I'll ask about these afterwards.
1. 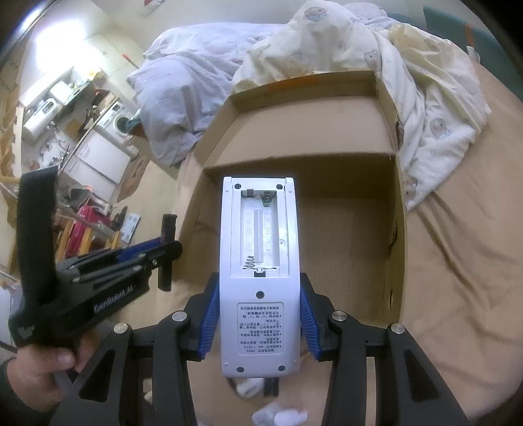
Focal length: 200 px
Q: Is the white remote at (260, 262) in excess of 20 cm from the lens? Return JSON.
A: {"answer": false}
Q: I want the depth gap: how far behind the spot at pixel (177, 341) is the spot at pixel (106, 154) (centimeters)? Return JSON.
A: {"answer_cm": 185.1}
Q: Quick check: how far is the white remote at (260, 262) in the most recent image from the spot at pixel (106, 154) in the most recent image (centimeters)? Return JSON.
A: {"answer_cm": 285.8}
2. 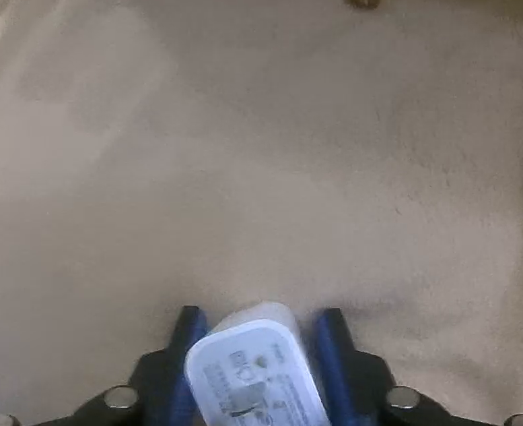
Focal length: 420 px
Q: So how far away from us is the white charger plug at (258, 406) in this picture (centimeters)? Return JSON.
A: {"answer_cm": 8.6}
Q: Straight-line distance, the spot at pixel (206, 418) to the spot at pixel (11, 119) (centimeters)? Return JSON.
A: {"answer_cm": 13.7}
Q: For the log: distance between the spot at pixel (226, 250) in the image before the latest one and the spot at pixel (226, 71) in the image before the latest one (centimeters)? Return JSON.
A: {"answer_cm": 70.3}
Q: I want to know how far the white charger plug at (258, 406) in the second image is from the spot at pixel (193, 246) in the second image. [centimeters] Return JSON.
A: {"answer_cm": 5.7}
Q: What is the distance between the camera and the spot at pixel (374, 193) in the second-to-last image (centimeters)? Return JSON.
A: {"answer_cm": 25.4}
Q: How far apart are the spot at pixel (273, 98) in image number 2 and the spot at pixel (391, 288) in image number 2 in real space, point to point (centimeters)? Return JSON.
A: {"answer_cm": 6.7}
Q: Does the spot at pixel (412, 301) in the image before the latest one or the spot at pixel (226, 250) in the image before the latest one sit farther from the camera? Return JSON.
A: {"answer": "spot at pixel (412, 301) in the image before the latest one"}
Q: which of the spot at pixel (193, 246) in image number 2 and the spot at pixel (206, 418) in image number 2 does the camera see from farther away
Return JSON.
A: {"answer": "spot at pixel (193, 246) in image number 2"}
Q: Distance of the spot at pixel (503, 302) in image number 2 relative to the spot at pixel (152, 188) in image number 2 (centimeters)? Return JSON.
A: {"answer_cm": 11.7}
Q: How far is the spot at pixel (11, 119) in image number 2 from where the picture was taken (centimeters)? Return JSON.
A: {"answer_cm": 14.5}
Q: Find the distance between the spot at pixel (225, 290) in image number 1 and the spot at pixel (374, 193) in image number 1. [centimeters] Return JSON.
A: {"answer_cm": 25.2}
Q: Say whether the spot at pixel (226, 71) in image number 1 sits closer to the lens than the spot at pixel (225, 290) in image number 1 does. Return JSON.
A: {"answer": false}
